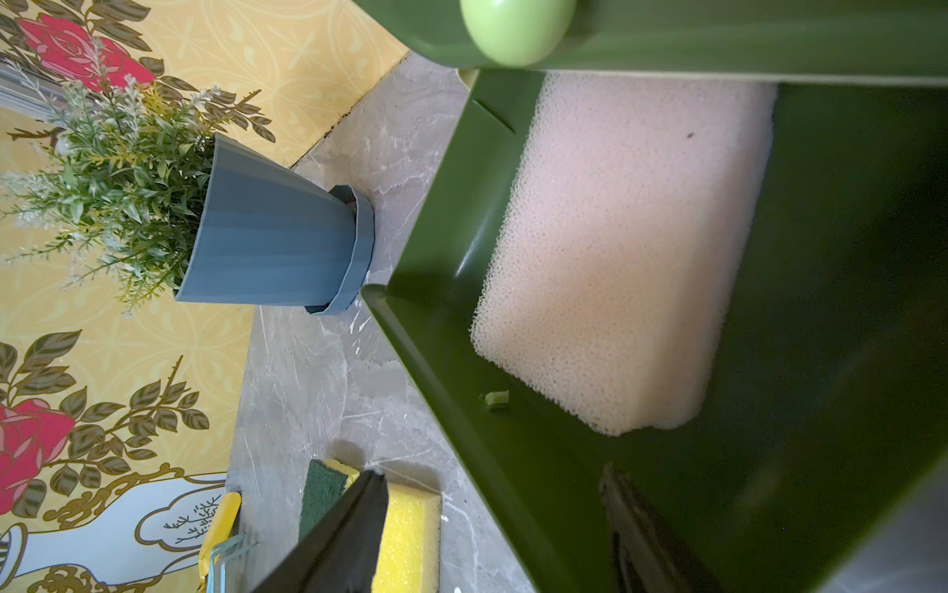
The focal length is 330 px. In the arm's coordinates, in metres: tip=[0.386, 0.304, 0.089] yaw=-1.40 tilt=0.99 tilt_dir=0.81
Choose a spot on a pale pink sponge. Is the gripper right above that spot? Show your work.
Pale pink sponge: pixel (615, 247)
Going straight down, the gripper lands at: (499, 484)
Error right in the image: about 0.036 m
Error up in the image: about 0.066 m
Image right, in the arm's axes = (cos(yaw), sin(yaw)) = (cos(-1.40), sin(-1.40)) = (0.170, -0.985)
Image up, in the arm's axes = (-sin(yaw), cos(yaw)) = (0.985, 0.170)
Move = error right * image right + error up * image up = 0.036 * (0.170, -0.985) + 0.066 * (0.985, 0.170) = (0.071, -0.024) m
Goal = tip + move = (0.386, 0.304) + (0.071, -0.024) = (0.457, 0.280) m
Distance to move = sqrt(0.071^2 + (-0.024)^2) = 0.075 m
Lined up (within 0.02 m)? 0.075 >= 0.02, so no
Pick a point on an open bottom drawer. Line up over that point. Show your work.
Open bottom drawer: pixel (846, 307)
Going straight down, the gripper lands at: (499, 484)
Error right in the image: about 0.086 m
Error up in the image: about 0.051 m
Image right, in the arm's axes = (cos(yaw), sin(yaw)) = (cos(-1.40), sin(-1.40)) = (0.170, -0.985)
Image up, in the arm's axes = (-sin(yaw), cos(yaw)) = (0.985, 0.170)
Move = error right * image right + error up * image up = 0.086 * (0.170, -0.985) + 0.051 * (0.985, 0.170) = (0.065, -0.076) m
Goal = tip + move = (0.386, 0.304) + (0.065, -0.076) = (0.451, 0.228) m
Distance to move = sqrt(0.065^2 + (-0.076)^2) = 0.100 m
Lined up to begin with (within 0.02 m)? 0.100 >= 0.02, so no
